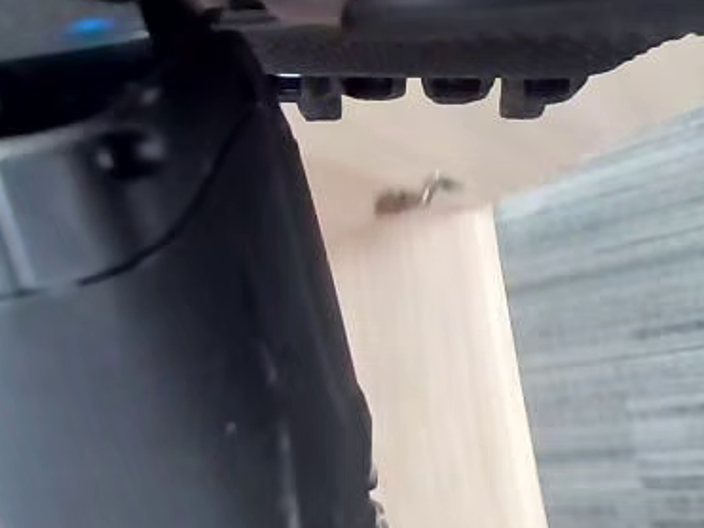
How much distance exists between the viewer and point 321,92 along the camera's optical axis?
0.102m

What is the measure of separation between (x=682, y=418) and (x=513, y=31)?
0.649 meters

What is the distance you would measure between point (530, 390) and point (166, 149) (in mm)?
709

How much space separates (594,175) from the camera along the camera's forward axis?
0.670 m

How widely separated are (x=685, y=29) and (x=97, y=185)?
0.198 feet

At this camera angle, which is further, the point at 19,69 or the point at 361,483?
the point at 361,483

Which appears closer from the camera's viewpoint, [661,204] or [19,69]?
[19,69]

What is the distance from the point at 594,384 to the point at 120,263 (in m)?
0.686

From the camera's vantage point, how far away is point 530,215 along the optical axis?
0.717 meters

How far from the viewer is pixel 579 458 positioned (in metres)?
0.659

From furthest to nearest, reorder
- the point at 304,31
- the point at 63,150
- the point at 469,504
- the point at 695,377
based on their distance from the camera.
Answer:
the point at 469,504, the point at 695,377, the point at 304,31, the point at 63,150

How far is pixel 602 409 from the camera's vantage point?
647 millimetres

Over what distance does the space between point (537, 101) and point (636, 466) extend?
25.02 inches

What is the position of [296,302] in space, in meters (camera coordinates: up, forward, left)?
(-0.004, 0.065, 0.006)

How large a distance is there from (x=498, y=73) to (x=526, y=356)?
67.3 cm

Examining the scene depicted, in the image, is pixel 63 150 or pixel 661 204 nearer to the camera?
pixel 63 150

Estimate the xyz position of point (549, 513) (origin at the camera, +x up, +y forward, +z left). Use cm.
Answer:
(-28.4, 67.5, -22.6)

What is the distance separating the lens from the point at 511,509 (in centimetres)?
63.9

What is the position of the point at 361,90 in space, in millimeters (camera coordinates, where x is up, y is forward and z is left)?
(32, 105, -2)

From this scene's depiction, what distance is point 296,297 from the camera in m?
0.065

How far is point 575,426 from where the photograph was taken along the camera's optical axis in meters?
0.664

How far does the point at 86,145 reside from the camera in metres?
0.046

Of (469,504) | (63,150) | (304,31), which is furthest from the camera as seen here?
(469,504)
